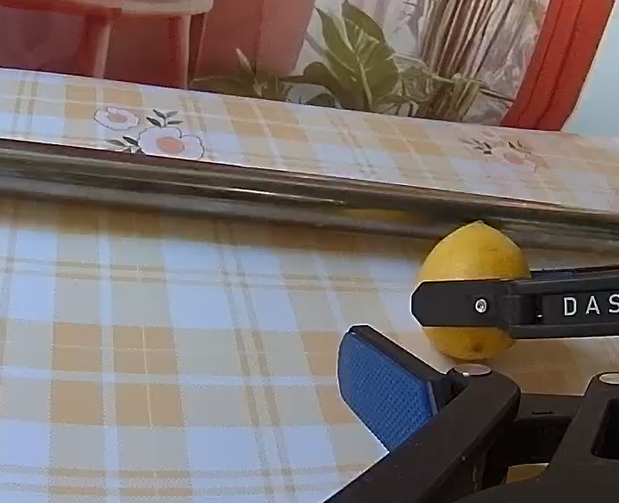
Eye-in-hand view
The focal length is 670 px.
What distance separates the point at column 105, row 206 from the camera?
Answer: About 30.8 centimetres.
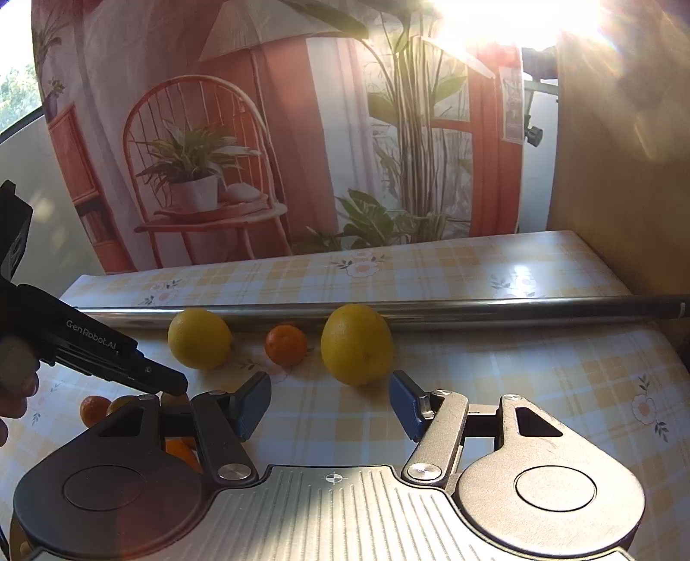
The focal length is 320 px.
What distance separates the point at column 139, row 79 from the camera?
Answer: About 50.2 centimetres.
